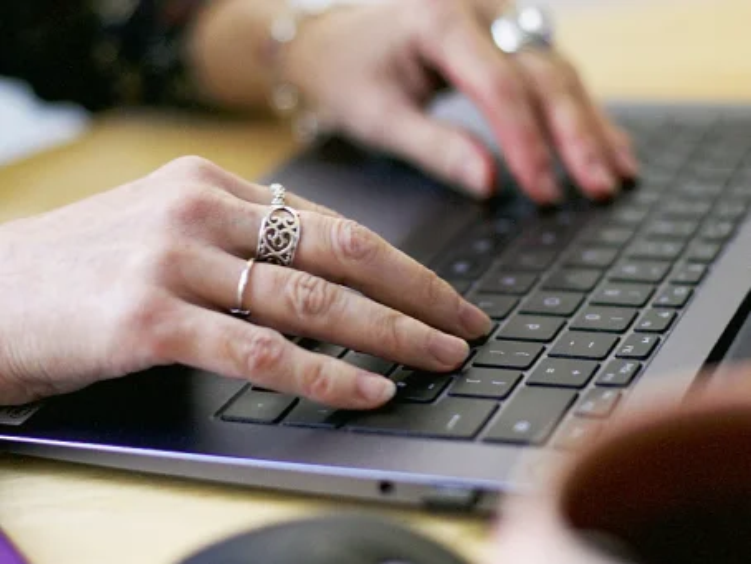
Question: If I'm looking through this camera, how far away is the silver ring at (x=523, y=30)?
Answer: 0.646 meters

Question: In this picture, how far from the camera is the key with symbol at (x=427, y=419)?
Answer: 0.408 meters

Question: Checking: how far is the key with symbol at (x=427, y=419) from the celtic knot ring at (x=278, y=235)?
Answer: 0.071 meters

Question: Please report the distance between the lens and point (x=430, y=473).
Answer: 0.386 meters

